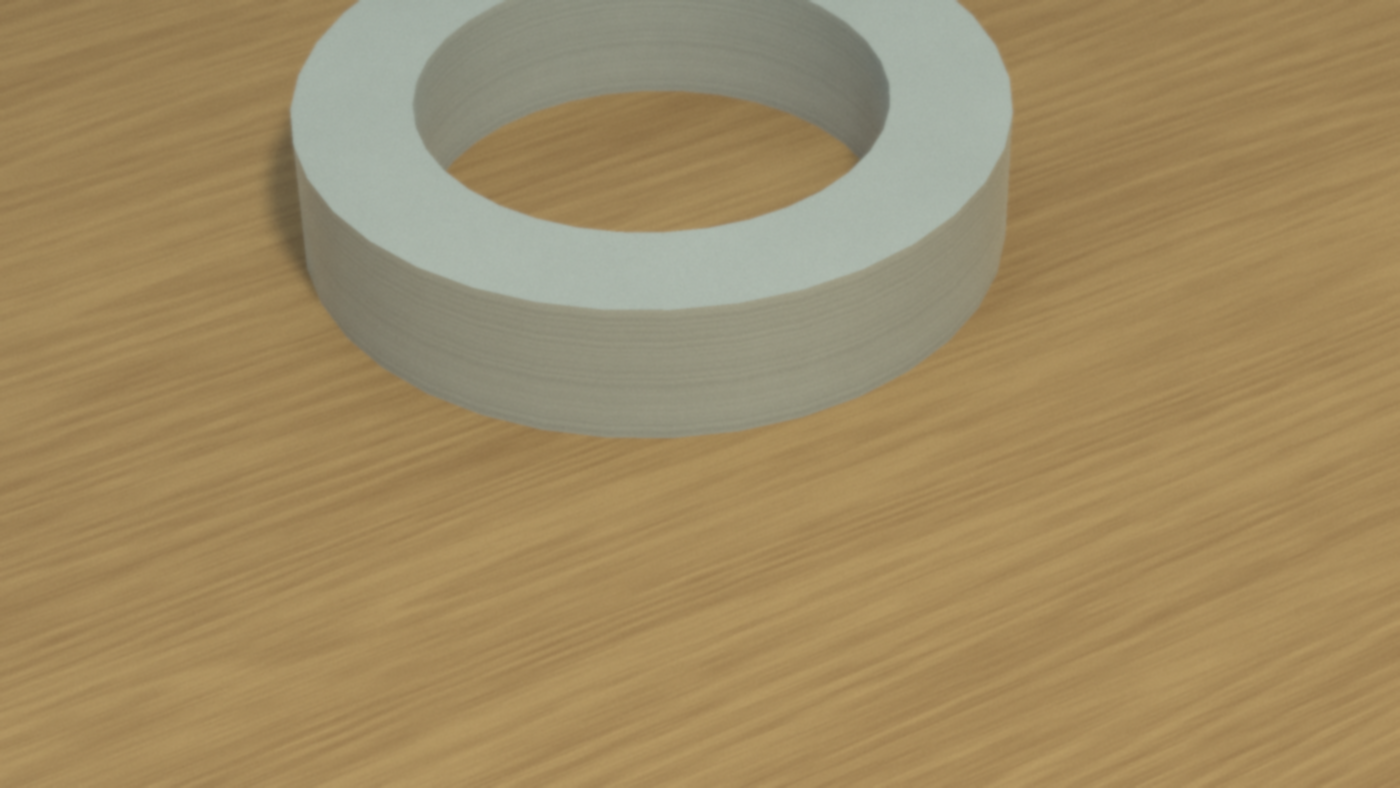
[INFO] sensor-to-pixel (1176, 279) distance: 49.5cm.
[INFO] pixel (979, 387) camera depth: 47.4cm.
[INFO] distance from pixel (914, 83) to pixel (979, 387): 5.4cm.
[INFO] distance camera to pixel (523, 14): 52.1cm.
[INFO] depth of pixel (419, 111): 50.2cm.
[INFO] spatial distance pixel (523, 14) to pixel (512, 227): 6.7cm.
